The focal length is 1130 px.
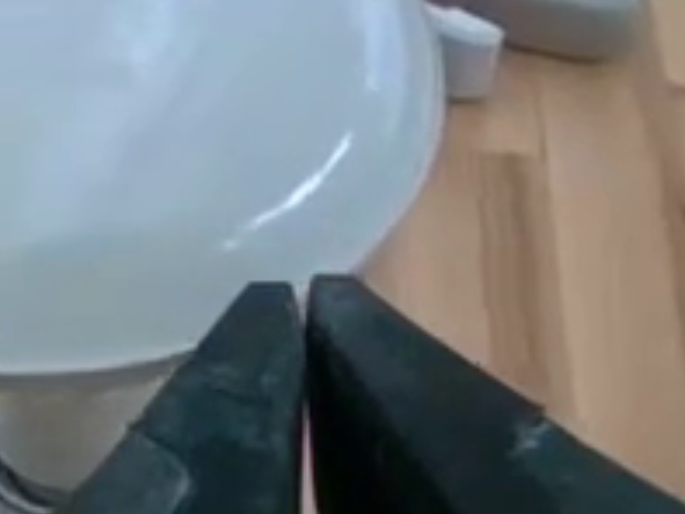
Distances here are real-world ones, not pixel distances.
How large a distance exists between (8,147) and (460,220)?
8.70 inches

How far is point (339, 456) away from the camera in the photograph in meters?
0.09

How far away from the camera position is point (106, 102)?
0.450 ft

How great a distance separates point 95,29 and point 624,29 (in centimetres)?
27.5

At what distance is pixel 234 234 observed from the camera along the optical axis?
132 millimetres

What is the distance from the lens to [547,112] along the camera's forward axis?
0.37m

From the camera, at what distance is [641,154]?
36.5 cm

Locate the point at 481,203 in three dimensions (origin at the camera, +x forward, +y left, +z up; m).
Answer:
(0.345, -0.040, 0.017)

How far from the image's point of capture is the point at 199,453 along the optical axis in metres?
0.07

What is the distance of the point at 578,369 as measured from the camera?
1.021 feet

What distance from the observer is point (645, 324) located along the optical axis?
1.063ft

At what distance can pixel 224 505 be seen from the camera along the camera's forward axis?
2.57 inches

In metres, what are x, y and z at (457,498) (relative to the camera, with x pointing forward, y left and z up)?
(0.067, -0.006, -0.014)

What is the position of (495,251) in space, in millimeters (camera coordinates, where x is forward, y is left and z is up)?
(334, -43, 2)
